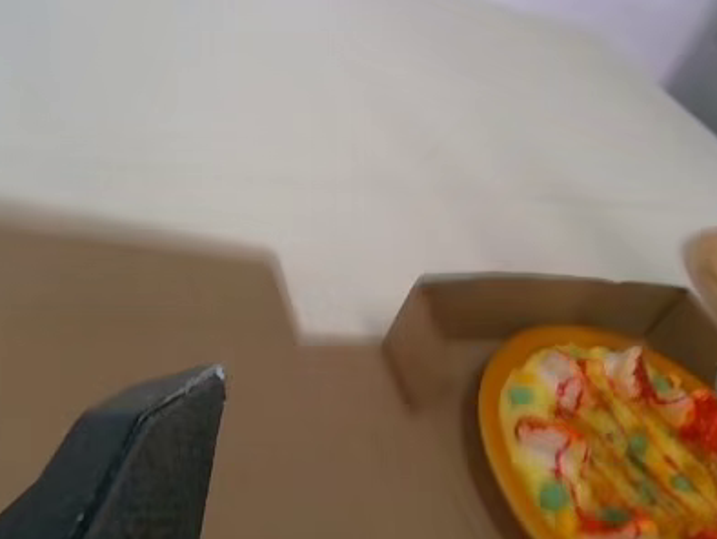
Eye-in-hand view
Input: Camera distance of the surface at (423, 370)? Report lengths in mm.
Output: It's 304 millimeters away.
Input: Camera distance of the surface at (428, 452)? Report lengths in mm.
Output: It's 275 millimeters away.
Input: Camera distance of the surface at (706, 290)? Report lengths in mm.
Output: It's 462 millimeters away.
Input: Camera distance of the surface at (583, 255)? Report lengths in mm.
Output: It's 455 millimeters away.
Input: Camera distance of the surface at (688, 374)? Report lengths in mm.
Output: It's 341 millimeters away.
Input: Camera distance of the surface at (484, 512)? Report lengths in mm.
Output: It's 263 millimeters away.
